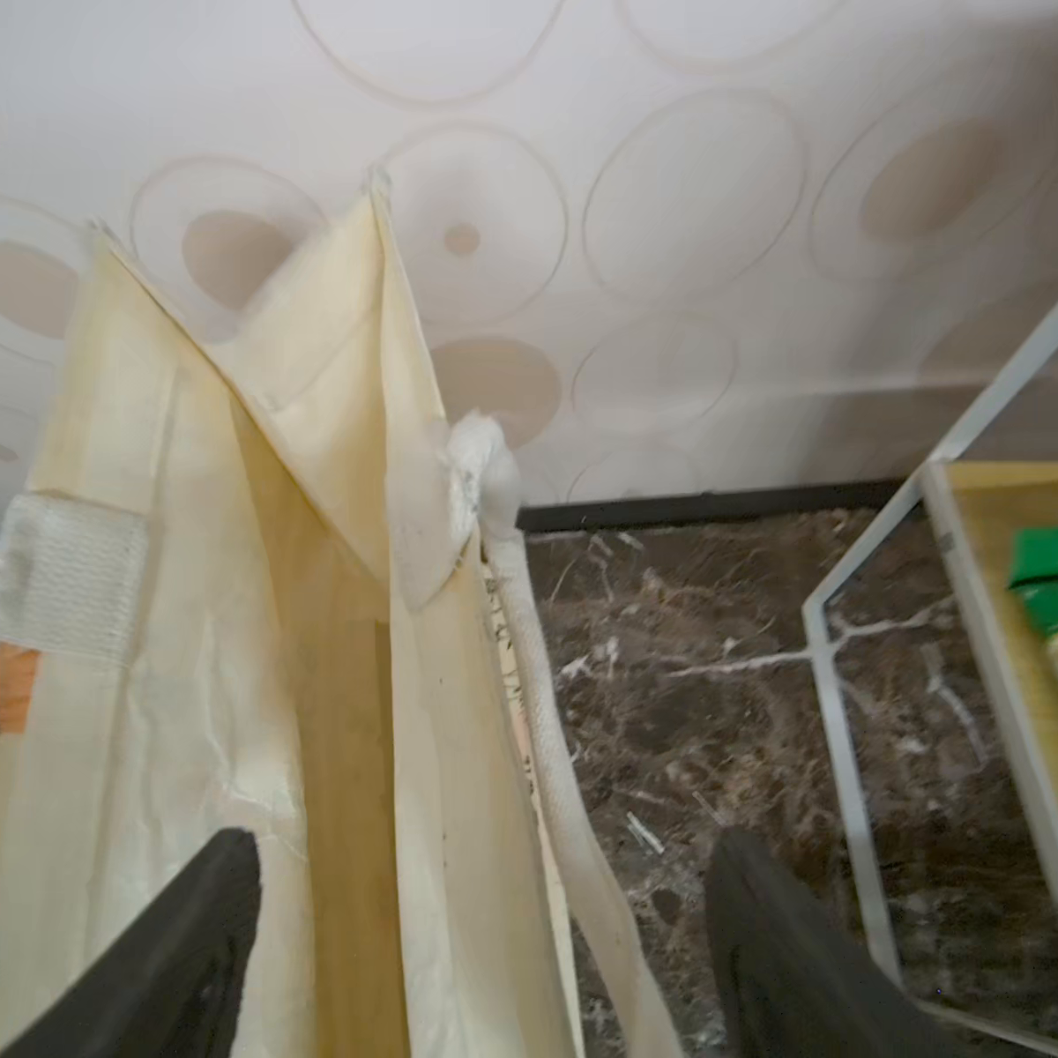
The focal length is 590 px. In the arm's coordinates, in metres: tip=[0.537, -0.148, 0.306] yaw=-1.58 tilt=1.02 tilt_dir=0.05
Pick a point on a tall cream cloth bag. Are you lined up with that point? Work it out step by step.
Tall cream cloth bag: pixel (155, 703)
Where the gripper would land if lowered vertically: (519, 909)
Gap right in the image ≈ -0.096 m
Gap up in the image ≈ 0.044 m
Image right, in the arm's axes = (cos(yaw), sin(yaw)) = (cos(-1.58), sin(-1.58)) = (-0.009, -1.000)
Image up, in the arm's axes = (-sin(yaw), cos(yaw)) = (1.000, -0.009)
Move = gap right × image right + gap up × image up = -0.096 × (-0.009, -1.000) + 0.044 × (1.000, -0.009) = (0.045, 0.096) m
Target = tip + move = (0.537, -0.148) + (0.045, 0.096) = (0.582, -0.052) m
Length of the move = √(0.045² + 0.096²) = 0.106 m
Lined up (within 0.02 m)? 0.106 ≥ 0.02, so no
